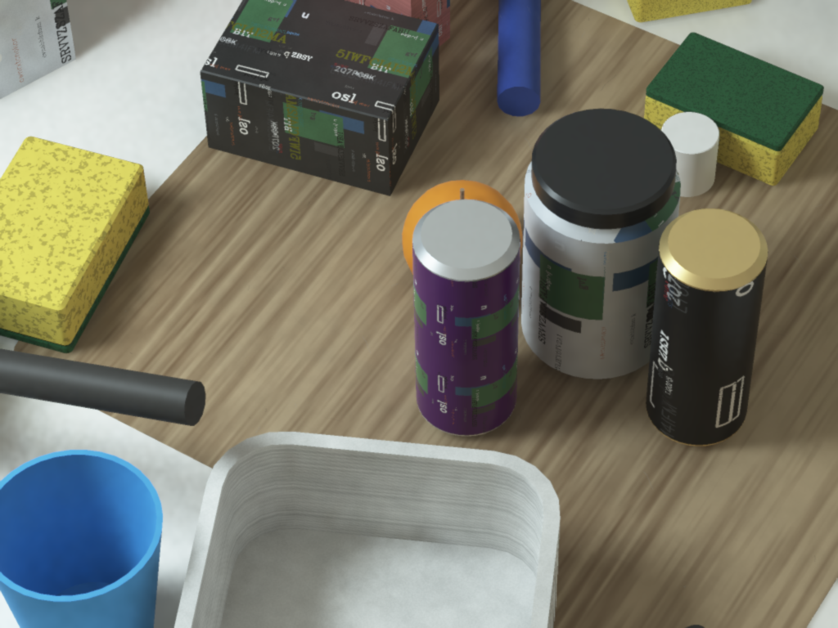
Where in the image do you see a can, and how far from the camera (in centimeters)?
(705, 325), 129.8 centimeters

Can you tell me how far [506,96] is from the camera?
1519 millimetres

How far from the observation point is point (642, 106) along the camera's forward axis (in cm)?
153.6

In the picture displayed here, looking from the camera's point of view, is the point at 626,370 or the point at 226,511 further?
the point at 626,370

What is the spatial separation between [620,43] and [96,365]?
444mm

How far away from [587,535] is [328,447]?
14.9 centimetres

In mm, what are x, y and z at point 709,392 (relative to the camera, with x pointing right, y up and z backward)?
(147, -40, -1339)

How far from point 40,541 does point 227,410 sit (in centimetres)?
14.7

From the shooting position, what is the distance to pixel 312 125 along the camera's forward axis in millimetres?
1472

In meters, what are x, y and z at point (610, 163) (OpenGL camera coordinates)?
(0.096, 0.076, -1.324)

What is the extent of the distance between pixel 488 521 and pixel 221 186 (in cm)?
29.2

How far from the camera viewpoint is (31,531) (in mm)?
1286

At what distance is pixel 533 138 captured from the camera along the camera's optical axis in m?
1.52

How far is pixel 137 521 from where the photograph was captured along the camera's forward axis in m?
1.28

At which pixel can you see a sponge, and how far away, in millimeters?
[63, 238], 1425 millimeters

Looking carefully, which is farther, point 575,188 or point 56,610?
point 575,188

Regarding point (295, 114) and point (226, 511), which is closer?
point (226, 511)

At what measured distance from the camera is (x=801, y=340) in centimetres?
142.3

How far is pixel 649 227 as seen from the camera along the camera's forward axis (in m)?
1.32
